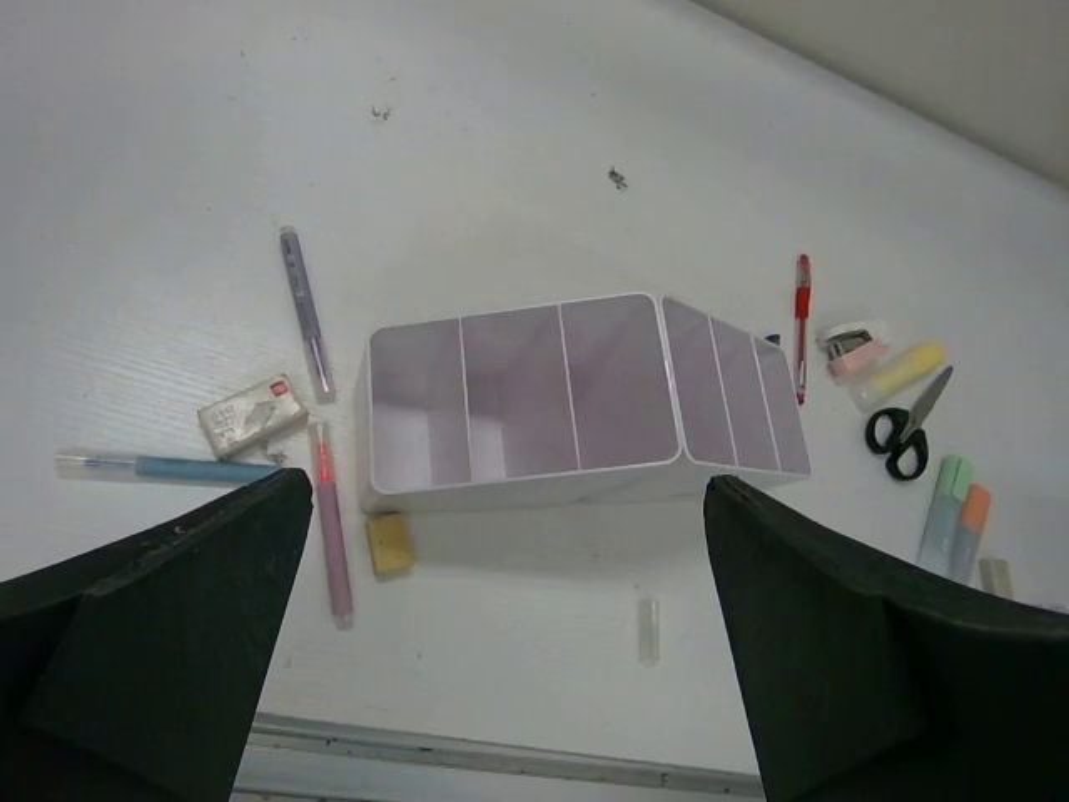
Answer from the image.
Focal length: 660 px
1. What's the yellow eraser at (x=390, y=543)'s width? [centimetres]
Around 2.5 cm
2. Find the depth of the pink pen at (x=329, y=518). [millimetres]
Around 381 mm
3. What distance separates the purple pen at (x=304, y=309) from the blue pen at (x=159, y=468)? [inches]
Around 5.0 in
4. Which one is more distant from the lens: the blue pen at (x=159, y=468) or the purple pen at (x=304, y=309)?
The purple pen
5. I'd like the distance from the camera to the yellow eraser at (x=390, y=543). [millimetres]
Around 385 mm
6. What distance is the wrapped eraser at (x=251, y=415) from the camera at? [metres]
Around 0.374 m
